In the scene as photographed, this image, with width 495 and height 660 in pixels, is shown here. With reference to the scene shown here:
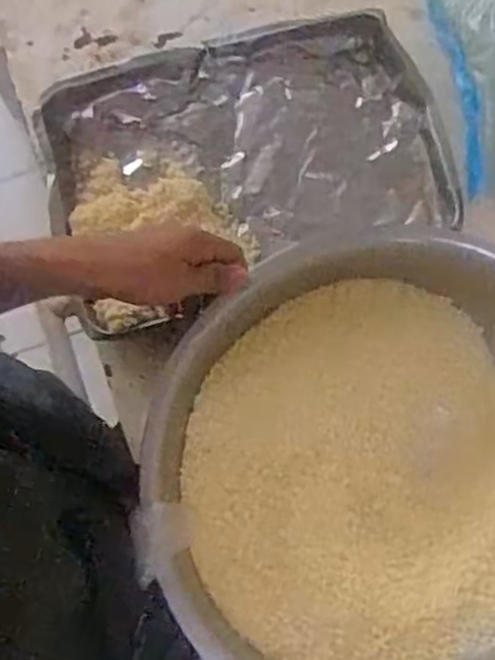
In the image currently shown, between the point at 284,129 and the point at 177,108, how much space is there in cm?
11.5

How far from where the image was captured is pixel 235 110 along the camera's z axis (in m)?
0.80

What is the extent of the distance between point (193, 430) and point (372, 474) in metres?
0.17

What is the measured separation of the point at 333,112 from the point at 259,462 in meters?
0.38

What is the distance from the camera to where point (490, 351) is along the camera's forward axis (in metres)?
0.68

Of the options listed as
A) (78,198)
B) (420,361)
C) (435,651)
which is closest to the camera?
(435,651)

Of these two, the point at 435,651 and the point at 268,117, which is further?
the point at 268,117

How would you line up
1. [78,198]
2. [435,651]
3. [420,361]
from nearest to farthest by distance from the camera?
[435,651] < [420,361] < [78,198]

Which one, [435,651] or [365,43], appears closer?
[435,651]

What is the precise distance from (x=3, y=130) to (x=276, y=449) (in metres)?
1.52

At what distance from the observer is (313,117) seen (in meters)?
0.79

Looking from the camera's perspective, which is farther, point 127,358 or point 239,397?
point 127,358

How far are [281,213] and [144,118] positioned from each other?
180mm

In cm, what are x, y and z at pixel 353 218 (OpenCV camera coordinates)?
(10.7, -11.2, 75.4)

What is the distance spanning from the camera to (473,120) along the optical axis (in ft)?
2.46

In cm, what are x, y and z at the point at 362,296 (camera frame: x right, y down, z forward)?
(10.3, -3.0, 66.8)

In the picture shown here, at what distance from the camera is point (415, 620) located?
61.4 cm

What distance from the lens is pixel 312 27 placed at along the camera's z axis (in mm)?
804

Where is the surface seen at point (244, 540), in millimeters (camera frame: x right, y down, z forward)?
(-2, 171, 611)

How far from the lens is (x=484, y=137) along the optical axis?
74.7 cm

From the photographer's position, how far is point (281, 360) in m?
0.66

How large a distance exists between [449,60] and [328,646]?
57.8 cm

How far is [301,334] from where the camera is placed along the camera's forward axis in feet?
2.17
